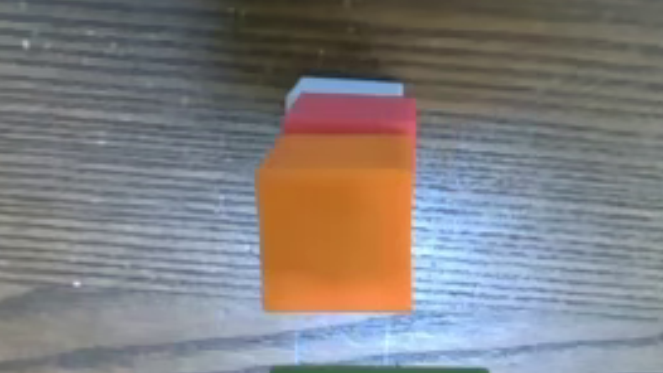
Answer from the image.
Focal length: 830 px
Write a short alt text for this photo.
Colored blocks lined up closely on a wood-grain surface, seen from above.
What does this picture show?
It shows an orange block in front of a pinkish-red one and a pale one on a wood-grain surface, with a strip of green at the bottom edge.
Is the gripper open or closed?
I can't tell, because no gripper fingers can be clearly made out in the photo.
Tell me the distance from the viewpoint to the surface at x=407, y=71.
20.7 centimetres
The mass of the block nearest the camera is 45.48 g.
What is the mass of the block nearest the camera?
45.48 g
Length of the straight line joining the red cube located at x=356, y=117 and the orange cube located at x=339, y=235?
3.4 centimetres
